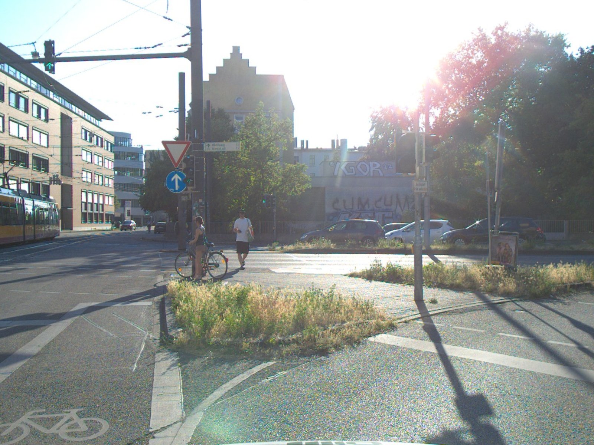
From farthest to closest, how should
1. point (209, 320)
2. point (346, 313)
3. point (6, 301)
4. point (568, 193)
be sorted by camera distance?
point (568, 193) → point (6, 301) → point (346, 313) → point (209, 320)

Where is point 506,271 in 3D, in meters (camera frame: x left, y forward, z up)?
(-4.77, 13.60, -1.06)

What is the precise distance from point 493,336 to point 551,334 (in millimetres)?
852

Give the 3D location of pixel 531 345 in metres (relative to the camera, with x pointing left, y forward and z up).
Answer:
(-2.94, 7.50, -1.48)

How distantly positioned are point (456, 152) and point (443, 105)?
81.3 ft

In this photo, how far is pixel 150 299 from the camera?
40.0 ft

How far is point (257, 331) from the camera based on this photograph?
7.65 metres

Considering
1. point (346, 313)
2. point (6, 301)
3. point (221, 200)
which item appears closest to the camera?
point (346, 313)

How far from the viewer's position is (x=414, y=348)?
743 cm

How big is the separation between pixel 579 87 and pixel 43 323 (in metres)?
50.9

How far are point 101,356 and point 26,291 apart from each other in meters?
7.28

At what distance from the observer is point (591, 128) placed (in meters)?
39.4

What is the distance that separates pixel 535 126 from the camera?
51783 mm

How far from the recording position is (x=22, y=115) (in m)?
78.6

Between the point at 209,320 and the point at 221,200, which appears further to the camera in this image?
the point at 221,200

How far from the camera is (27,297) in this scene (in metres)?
12.2

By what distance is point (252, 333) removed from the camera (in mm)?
7594

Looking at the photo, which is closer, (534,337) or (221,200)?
(534,337)

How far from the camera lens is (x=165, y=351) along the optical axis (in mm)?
7137

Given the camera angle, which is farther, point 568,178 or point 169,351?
point 568,178

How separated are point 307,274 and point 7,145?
224 ft

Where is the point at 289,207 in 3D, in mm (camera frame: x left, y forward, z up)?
(681, 51827, 1244)

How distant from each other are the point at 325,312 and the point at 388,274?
703 centimetres
